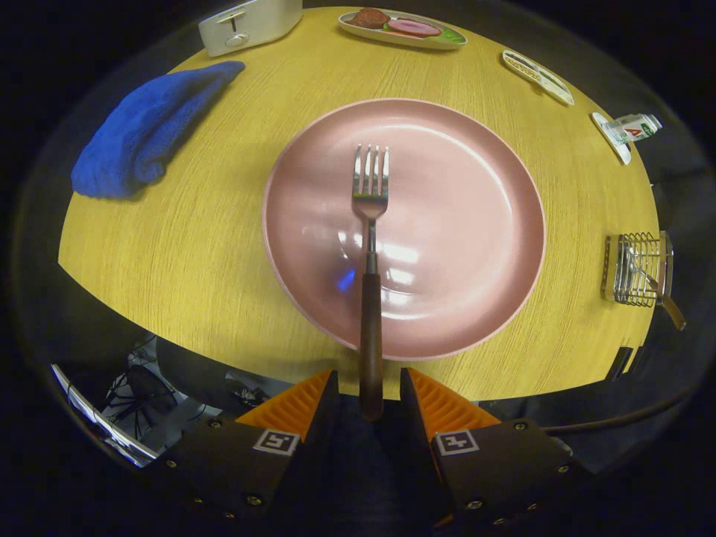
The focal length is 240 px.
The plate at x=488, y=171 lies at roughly 16.2 cm from the camera.
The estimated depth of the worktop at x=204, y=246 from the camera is 15.7 cm.
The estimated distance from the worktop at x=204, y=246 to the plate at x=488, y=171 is 23.6 cm.
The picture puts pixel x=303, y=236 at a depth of 15.7 cm.
